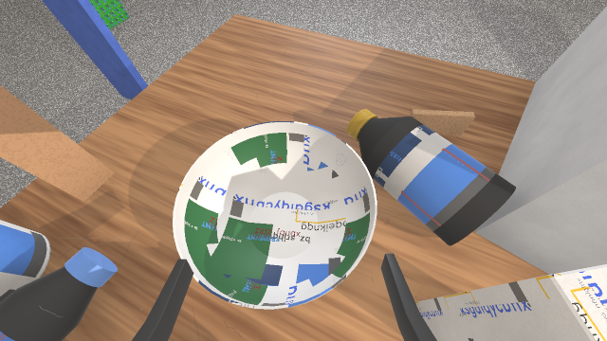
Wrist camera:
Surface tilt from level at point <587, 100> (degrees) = 90
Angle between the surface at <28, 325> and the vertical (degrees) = 51
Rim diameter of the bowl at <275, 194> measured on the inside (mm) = 139
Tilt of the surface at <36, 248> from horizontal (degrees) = 90
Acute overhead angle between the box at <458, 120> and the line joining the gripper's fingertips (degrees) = 7
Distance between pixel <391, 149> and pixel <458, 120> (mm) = 114
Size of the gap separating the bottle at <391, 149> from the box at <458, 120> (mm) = 25
